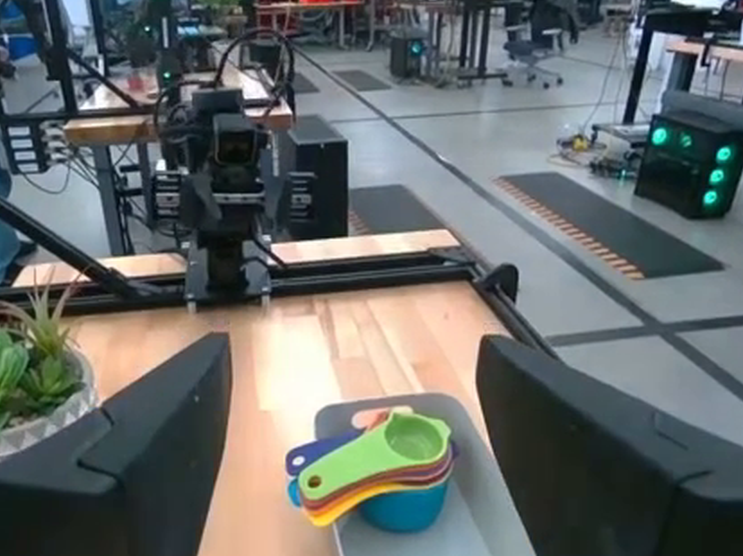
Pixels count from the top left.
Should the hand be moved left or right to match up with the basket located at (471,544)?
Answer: right
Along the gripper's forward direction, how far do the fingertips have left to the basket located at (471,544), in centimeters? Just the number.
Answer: 27.7
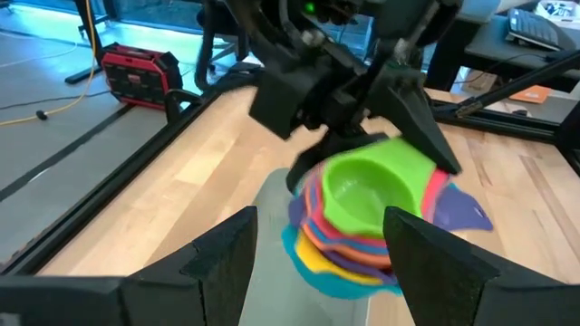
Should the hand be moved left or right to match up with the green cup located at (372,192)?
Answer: right
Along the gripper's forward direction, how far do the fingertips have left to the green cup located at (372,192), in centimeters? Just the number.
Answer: 6.4
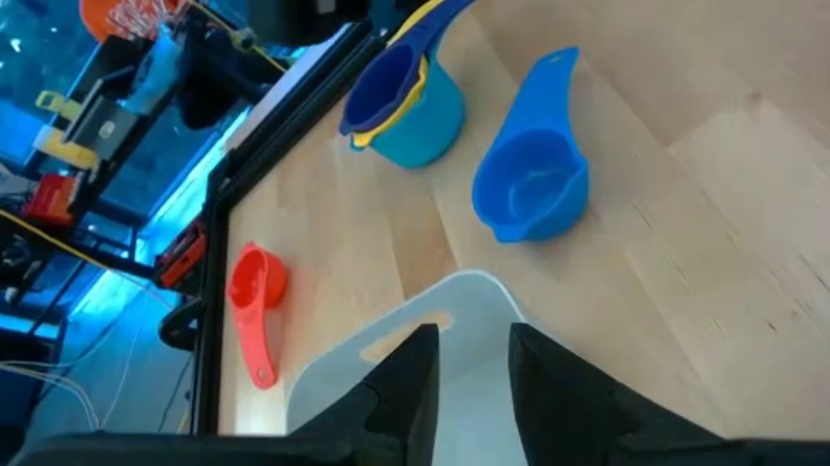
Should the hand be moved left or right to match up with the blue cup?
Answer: right
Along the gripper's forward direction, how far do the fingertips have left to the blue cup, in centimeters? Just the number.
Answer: 19.2
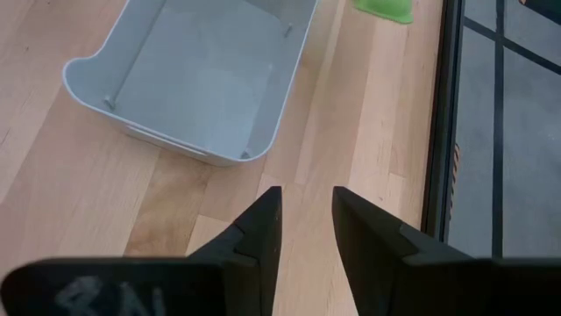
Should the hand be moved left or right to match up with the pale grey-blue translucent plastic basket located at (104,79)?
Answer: left
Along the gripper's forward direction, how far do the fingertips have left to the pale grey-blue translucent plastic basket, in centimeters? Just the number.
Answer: 13.4
